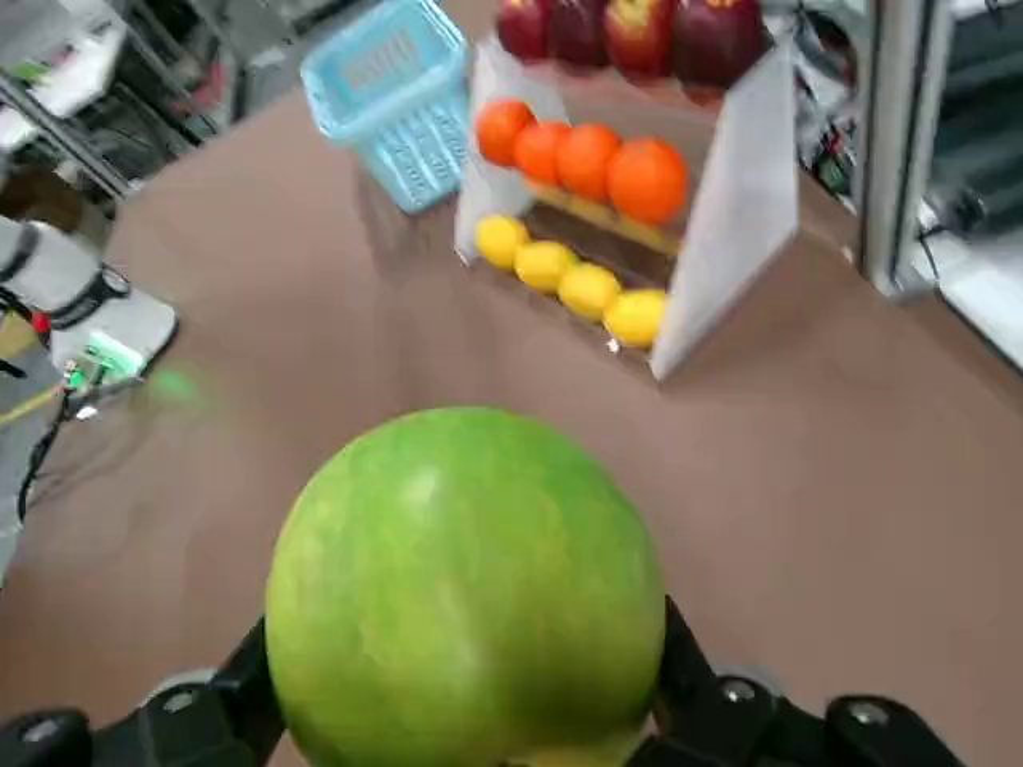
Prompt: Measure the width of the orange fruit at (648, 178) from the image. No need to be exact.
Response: Something like 8 cm.

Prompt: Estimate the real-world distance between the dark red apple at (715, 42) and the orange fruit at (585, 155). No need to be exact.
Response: Roughly 16 cm in a straight line.

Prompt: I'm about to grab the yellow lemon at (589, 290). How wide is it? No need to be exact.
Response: About 6 cm, judging by the image.

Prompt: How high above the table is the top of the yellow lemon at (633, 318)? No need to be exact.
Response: It reaches 6 cm.

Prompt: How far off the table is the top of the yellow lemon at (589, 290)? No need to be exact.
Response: Its top is 5 cm up.

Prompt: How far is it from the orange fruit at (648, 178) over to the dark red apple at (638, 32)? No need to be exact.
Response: Straight line: 12 cm.

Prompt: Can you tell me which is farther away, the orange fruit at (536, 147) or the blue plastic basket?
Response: It's the blue plastic basket.

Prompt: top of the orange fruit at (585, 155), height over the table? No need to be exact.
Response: It reaches 16 cm.

